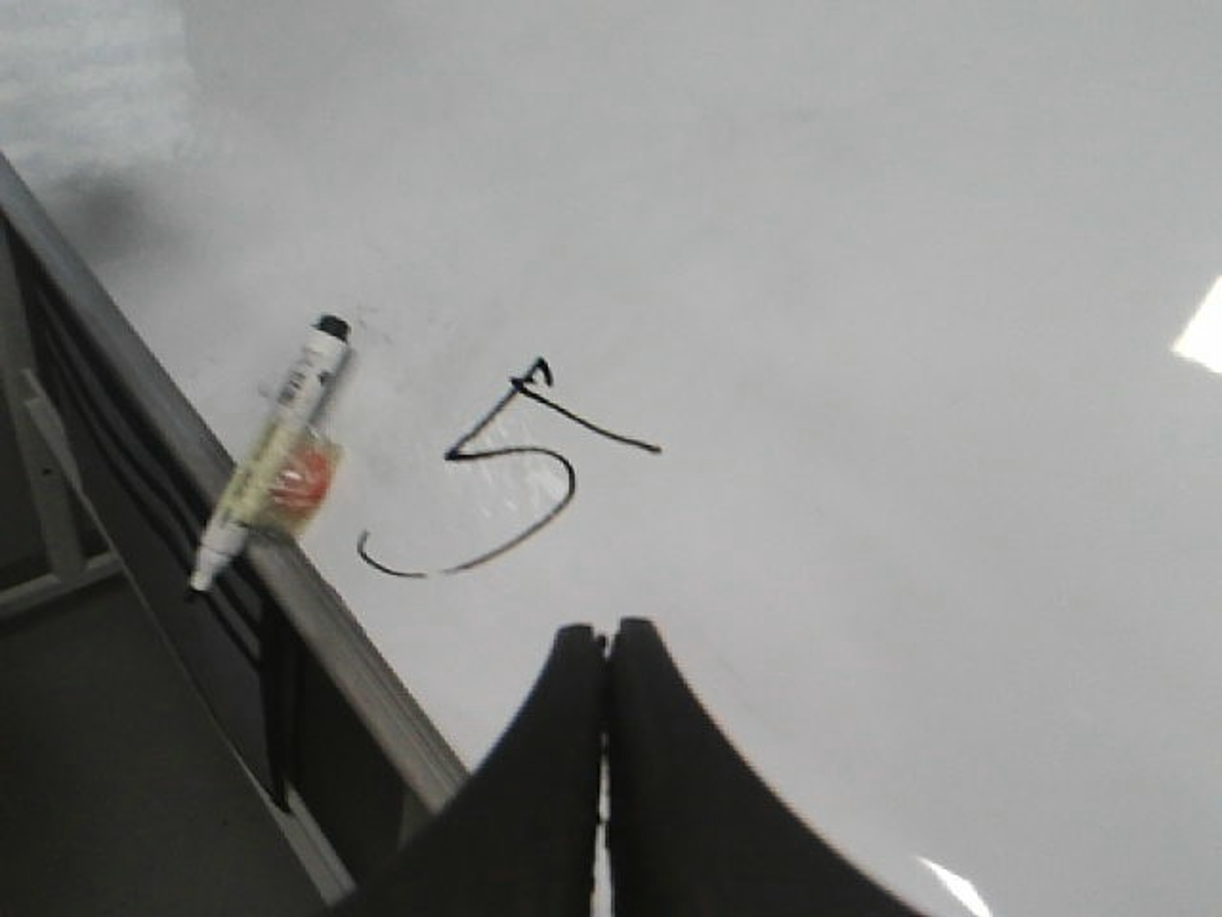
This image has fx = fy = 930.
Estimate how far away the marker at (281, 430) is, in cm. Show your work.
Real size ≈ 12.0 cm
Edge pixels: (194, 588), (342, 321)
Size in the image = √((342 − 194)² + (588 − 321)²) = 305 px
Depth = focal length × real size ÷ size in the image = 930 × 12.0 ÷ 305 = 36.6 cm
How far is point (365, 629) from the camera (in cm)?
35.9
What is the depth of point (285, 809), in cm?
70.2
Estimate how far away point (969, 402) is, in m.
0.295
